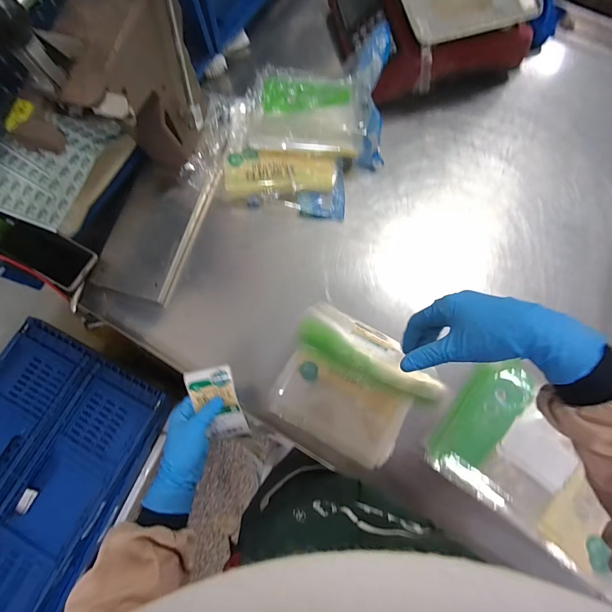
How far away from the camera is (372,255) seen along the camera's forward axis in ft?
2.156

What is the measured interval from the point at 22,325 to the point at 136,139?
57.1cm

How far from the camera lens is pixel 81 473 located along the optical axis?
746 mm

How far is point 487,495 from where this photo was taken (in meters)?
0.514

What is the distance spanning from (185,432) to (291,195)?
458mm

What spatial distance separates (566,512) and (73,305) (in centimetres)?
85.6

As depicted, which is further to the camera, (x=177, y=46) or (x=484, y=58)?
(x=484, y=58)

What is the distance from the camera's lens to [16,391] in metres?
0.782

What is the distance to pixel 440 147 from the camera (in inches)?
28.05

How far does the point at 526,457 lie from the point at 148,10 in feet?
2.697

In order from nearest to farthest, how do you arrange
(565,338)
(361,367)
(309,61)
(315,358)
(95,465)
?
1. (565,338)
2. (361,367)
3. (315,358)
4. (95,465)
5. (309,61)

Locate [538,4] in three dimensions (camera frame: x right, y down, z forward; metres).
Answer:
(0.405, -0.527, 0.597)

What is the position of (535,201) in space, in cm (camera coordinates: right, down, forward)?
(46.0, -21.0, 68.6)

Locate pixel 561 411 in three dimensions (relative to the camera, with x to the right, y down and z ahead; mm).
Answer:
(223, 92, 299)

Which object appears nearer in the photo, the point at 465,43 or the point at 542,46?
the point at 465,43

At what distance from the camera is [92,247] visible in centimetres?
63.0

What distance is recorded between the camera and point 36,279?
59.0cm

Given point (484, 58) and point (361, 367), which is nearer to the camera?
point (361, 367)

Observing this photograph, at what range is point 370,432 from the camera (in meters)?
0.567

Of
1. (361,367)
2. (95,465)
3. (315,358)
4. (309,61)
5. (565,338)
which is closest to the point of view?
(565,338)

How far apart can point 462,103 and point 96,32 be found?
26.64 inches

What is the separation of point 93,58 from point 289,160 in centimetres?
34.8

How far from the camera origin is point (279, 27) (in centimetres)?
88.0
